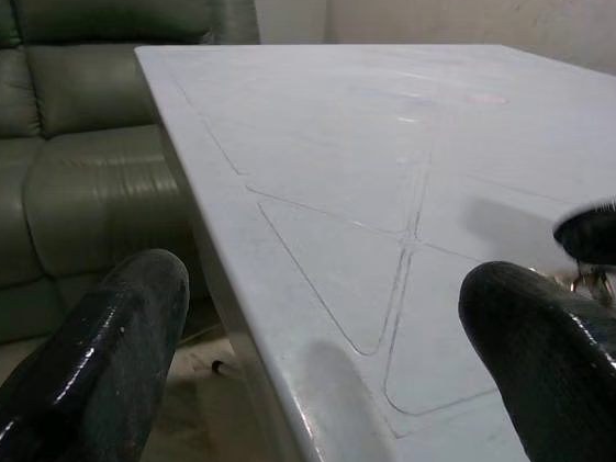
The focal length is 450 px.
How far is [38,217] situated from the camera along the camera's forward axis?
847 mm

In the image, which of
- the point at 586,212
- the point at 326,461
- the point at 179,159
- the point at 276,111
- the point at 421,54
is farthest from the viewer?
the point at 421,54

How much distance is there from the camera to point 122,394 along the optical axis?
2.64 inches

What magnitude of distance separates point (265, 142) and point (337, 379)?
9.96 inches

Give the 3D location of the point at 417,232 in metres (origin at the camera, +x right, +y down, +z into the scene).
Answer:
(0.062, 0.001, 0.255)

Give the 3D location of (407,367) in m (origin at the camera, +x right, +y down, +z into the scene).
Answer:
(0.037, 0.051, 0.166)

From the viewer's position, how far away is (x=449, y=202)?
291 millimetres

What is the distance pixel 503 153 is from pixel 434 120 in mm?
96

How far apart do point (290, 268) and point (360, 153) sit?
6.79 inches

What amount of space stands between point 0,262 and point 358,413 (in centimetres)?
92.9

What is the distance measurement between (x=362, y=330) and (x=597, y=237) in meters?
0.123

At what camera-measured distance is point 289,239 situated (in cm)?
24.0

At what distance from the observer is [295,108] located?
1.536ft

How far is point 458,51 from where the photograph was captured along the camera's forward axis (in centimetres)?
84.5

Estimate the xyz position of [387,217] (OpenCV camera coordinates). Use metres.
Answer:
(0.047, -0.008, 0.268)

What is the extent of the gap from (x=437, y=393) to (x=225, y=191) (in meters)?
0.183

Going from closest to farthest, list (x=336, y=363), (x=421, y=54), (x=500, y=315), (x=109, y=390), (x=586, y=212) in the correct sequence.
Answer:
(x=109, y=390) < (x=500, y=315) < (x=336, y=363) < (x=586, y=212) < (x=421, y=54)

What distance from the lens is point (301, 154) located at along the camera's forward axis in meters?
0.352

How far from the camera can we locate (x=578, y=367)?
0.067 metres

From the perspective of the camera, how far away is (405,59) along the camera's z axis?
74.6 centimetres

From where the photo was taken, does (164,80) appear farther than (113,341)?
Yes

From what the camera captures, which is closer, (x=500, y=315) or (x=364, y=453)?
(x=500, y=315)

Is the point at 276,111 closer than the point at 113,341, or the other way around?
the point at 113,341
